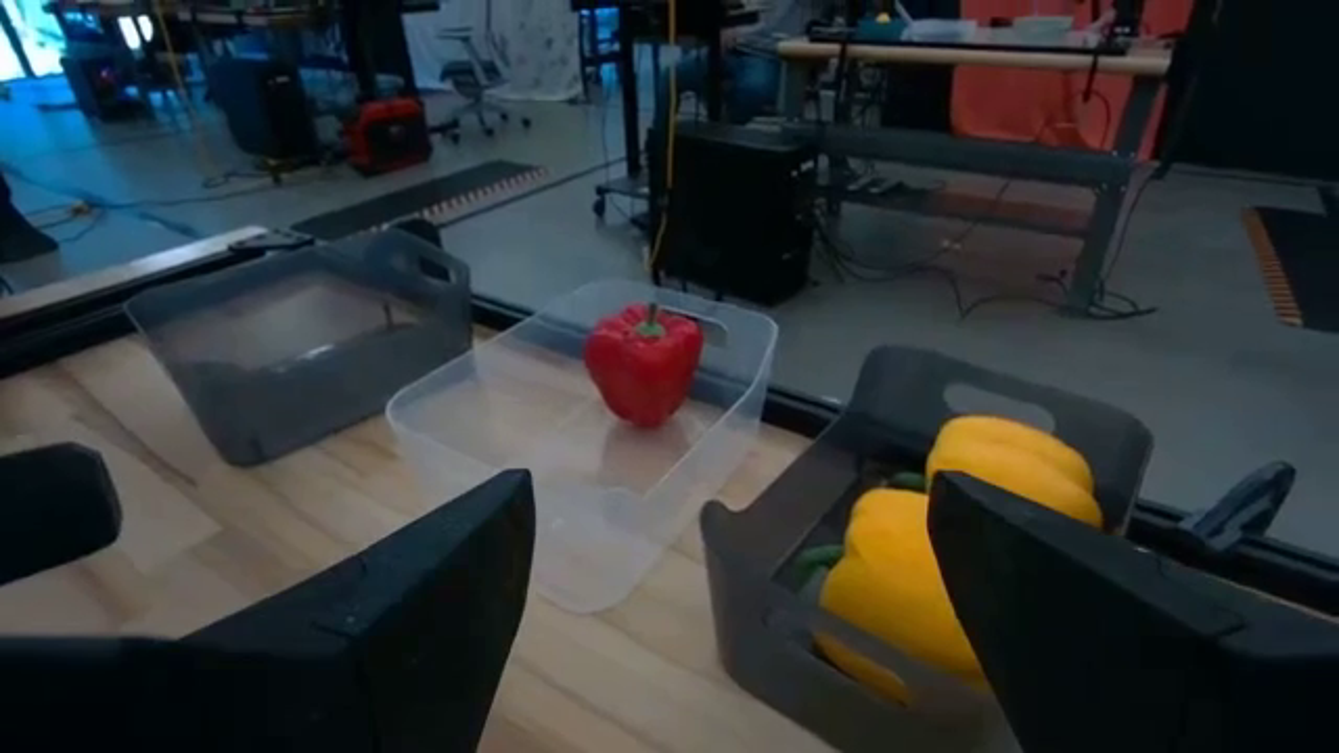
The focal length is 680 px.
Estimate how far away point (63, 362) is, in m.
0.539
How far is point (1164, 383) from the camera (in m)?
1.938
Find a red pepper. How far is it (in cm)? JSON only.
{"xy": [643, 346], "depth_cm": 41.2}
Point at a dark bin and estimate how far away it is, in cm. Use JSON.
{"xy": [875, 440], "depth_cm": 40.1}
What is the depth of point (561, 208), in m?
3.560
